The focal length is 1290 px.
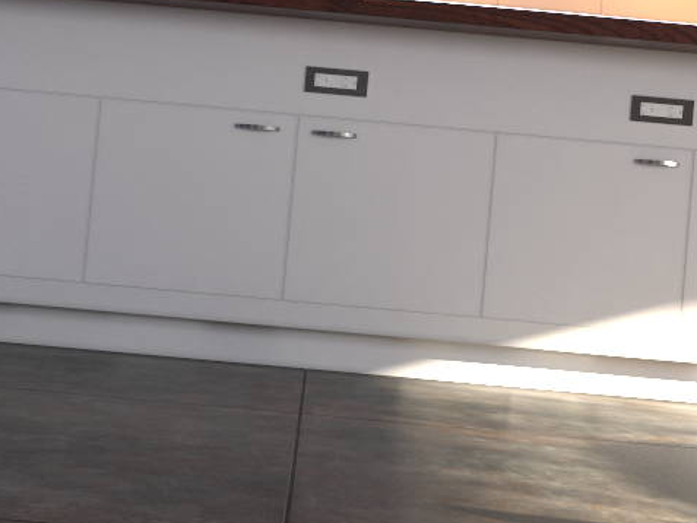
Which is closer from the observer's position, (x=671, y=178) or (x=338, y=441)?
(x=338, y=441)

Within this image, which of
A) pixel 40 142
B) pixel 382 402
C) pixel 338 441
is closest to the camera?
pixel 338 441

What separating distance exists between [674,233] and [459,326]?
2.00ft

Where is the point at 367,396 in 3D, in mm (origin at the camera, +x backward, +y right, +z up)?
(-2843, 41, -295)

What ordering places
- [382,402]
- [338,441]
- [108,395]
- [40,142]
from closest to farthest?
[338,441]
[108,395]
[382,402]
[40,142]

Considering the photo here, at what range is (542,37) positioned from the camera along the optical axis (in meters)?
3.33

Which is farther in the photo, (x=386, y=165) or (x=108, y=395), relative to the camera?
(x=386, y=165)

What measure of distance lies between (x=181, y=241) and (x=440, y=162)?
2.30 feet

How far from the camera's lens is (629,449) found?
2345 mm

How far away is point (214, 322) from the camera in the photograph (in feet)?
11.2

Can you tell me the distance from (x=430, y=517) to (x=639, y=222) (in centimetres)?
199

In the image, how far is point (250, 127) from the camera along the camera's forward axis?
333 centimetres

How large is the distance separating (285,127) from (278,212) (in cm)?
22

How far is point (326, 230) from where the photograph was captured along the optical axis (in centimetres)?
335

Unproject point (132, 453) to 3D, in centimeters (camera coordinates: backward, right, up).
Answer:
(-180, -30, -27)

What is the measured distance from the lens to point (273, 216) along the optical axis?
11.0ft

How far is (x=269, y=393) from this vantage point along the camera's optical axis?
2725mm

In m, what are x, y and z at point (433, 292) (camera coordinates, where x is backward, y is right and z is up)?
(-3.36, 0.22, -0.08)

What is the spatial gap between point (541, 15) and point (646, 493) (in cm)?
167

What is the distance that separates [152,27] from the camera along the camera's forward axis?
3.34 metres

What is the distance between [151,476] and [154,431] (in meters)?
0.39

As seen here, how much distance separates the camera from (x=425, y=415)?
102 inches
